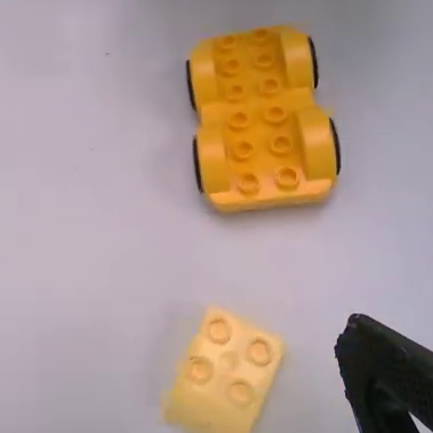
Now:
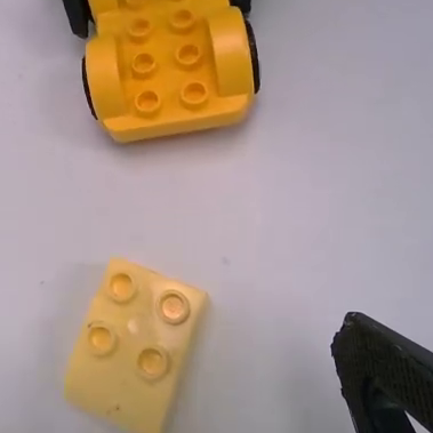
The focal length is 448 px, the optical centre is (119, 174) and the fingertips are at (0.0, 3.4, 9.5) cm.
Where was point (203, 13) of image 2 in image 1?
[293, 109]
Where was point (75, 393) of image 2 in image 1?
[175, 411]
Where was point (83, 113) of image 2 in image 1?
[188, 184]
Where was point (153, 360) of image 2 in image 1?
[242, 391]
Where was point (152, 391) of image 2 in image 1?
[240, 414]
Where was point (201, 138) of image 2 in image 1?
[290, 212]
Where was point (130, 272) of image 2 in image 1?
[225, 319]
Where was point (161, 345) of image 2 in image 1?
[249, 380]
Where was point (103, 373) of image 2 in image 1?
[200, 397]
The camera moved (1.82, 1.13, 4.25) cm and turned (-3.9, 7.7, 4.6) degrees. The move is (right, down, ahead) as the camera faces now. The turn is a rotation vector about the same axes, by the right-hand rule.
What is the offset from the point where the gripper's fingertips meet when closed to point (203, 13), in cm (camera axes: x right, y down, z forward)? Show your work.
Match in image 1: (293, 109)
Lens distortion: small
With the camera's turn undone = (293, 109) rotated by (3.9, -7.7, -4.6) degrees = (222, 70)
Shift in y = 70 - 13 = 57 px
Pixels from centre = 70 - 174 = -104 px
Depth = (focal length * move down - pixels from centre * move ahead) / shift = (448 * 1.13 - (-104) * 4.25) / 57 = (506.24 - (-442)) / 57 = 948.24 / 57 = 16.6 cm
Right of the camera = (x - centre x) * depth / focal length = (203 - 119) * 16.6 / 448 = 3.1 cm
Down from the camera = (y - centre y) * depth / focal length = (13 - 174) * 16.6 / 448 = -6.0 cm
From the fingertips = (right, down, depth) - fingertips = (3.1, -6.0, 16.6) - (0.0, 3.4, 9.5) = (3.1, -9.4, 7.1) cm
Is that point where the fingertips would close? no
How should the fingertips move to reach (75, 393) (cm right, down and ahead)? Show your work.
Match in image 1: (175, 411)
Lens distortion: small
With the camera's turn undone = (175, 411) rotated by (3.9, -7.7, -4.6) degrees = (131, 369)
Shift in x = 131 - 75 = 56 px
Pixels from centre = 131 - 119 = 12 px
Depth = (focal length * move right - pixels from centre * move ahead) / shift = (448 * 1.82 - 12 * 4.25) / 56 = (815.36 - 51) / 56 = 764.36 / 56 = 13.6 cm
Right of the camera = (x - centre x) * depth / focal length = (75 - 119) * 13.6 / 448 = -1.3 cm
Down from the camera = (y - centre y) * depth / focal length = (393 - 174) * 13.6 / 448 = 6.6 cm
From the fingertips = (right, down, depth) - fingertips = (-1.3, 6.6, 13.6) - (0.0, 3.4, 9.5) = (-1.3, 3.2, 4.1) cm
Is that point where the fingertips would close? no
